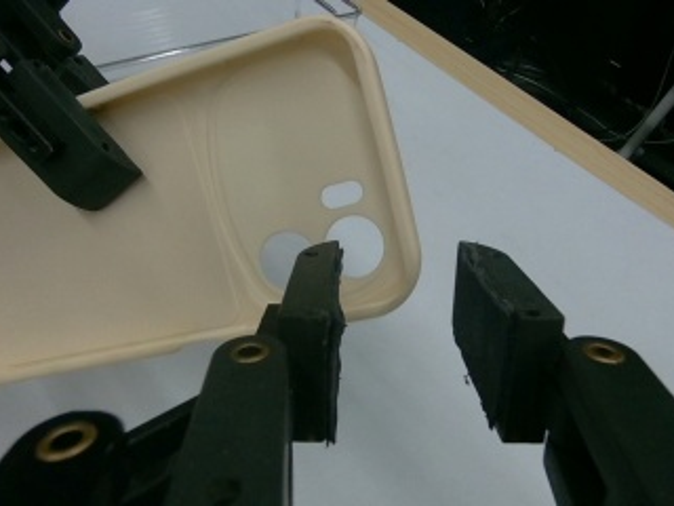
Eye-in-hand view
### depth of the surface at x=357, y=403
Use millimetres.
around 227 mm

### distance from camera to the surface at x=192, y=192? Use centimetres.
around 14.1 cm

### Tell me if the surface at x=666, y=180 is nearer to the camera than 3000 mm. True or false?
true

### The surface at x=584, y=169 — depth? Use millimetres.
around 385 mm

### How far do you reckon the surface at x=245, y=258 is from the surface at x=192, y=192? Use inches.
around 1.0 in

